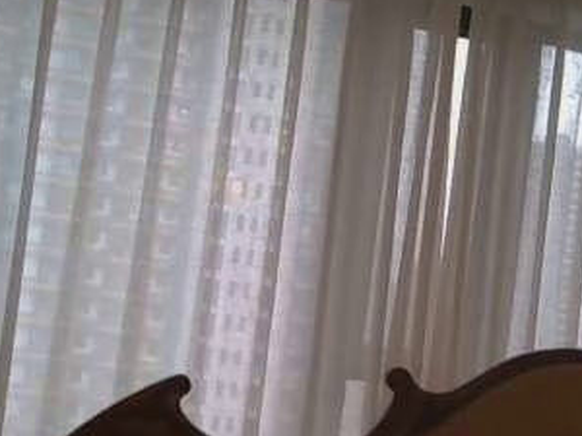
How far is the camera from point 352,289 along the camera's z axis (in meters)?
2.52

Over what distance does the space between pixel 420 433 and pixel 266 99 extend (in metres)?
1.22

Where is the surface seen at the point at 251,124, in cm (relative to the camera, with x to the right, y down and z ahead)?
(-12.3, -29.3, 255.0)

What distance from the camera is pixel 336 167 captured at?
2.57m

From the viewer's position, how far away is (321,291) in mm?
2508

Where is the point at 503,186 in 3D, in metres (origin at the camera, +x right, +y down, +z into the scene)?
(0.746, -0.109, 2.665)

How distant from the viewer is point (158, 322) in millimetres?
2430

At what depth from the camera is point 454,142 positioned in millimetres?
2660

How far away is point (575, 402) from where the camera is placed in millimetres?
1891

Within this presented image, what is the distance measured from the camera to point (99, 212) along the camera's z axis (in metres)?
2.45

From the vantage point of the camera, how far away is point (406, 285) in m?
2.56

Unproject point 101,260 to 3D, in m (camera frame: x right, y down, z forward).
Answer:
(-0.582, 0.138, 2.435)

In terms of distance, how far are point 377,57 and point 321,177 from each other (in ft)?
1.49

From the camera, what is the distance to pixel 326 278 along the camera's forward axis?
2.52m

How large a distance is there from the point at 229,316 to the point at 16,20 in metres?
1.11

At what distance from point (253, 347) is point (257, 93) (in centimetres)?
82.2

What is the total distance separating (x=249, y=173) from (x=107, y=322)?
650mm

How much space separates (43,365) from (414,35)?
161.7 centimetres
